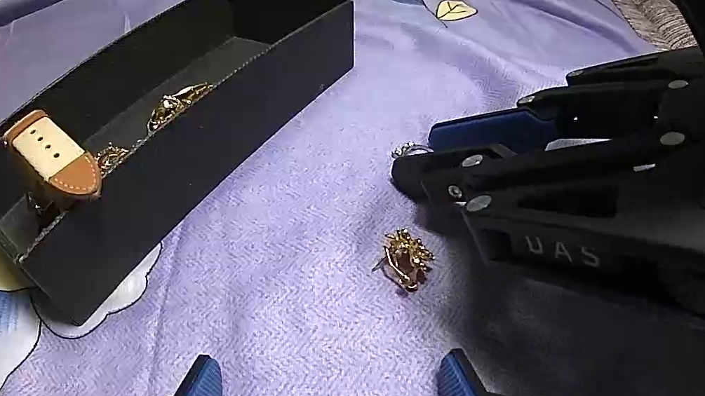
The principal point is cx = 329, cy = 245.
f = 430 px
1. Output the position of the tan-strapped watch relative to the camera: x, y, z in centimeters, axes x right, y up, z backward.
(-8.8, 3.0, -11.3)
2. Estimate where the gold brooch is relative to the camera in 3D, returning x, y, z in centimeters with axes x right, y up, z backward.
(2.4, -0.3, -14.4)
